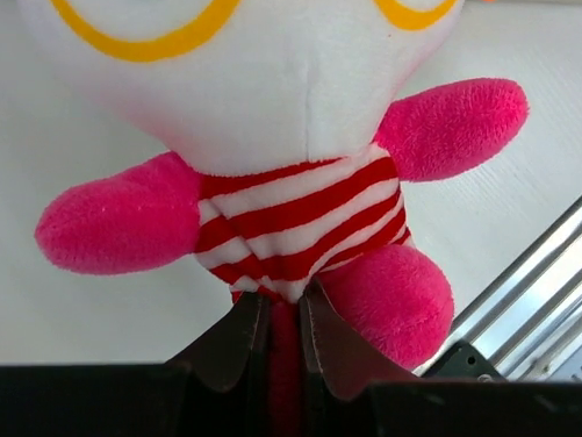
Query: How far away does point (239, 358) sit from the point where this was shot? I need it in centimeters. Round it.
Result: 8 centimeters
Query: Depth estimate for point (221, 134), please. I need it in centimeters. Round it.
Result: 11 centimeters
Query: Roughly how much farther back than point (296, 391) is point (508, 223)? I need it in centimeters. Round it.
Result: 27 centimeters
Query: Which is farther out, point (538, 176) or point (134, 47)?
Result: point (538, 176)
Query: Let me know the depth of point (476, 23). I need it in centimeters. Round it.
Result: 37 centimeters
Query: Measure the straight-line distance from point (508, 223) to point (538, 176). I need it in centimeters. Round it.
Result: 5 centimeters
